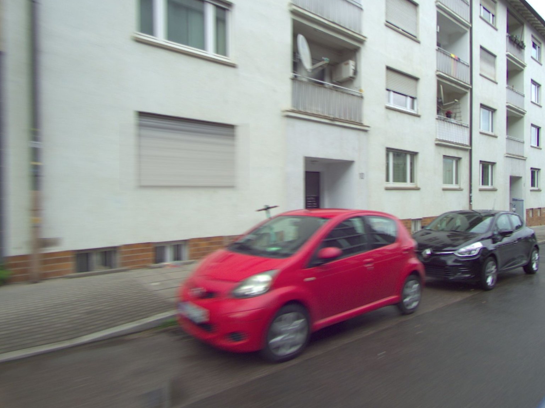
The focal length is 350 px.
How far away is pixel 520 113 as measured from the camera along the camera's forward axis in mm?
20515

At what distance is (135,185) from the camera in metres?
7.04

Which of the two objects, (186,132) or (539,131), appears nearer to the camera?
(186,132)

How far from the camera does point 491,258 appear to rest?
6.21 m

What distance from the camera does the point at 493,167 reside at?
1794 cm

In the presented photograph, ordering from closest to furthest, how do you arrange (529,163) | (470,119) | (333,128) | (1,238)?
(1,238) < (333,128) < (470,119) < (529,163)

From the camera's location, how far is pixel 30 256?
602 cm

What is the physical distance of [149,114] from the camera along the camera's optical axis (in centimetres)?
728

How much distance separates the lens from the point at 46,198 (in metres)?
6.18

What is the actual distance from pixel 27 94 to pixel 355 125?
8213 mm

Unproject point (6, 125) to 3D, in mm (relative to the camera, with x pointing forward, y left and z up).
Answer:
(5834, 4219, 1199)

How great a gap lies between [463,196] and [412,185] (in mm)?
4151

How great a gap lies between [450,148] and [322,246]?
11.7 metres

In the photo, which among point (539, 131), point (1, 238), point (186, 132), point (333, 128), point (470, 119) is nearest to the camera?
point (1, 238)

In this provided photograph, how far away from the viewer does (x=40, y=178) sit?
6.10 meters

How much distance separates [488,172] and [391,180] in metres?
9.21

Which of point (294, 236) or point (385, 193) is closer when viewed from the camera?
point (294, 236)

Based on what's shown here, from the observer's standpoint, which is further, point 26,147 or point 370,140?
point 370,140

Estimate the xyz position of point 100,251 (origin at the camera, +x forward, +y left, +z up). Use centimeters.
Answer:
(678, 320, -85)

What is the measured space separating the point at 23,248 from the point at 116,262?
1495mm

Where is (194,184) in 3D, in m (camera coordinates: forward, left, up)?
(7.73, 1.68, 0.40)

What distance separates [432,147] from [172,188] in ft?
35.7

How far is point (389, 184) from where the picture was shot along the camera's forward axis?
12.4m
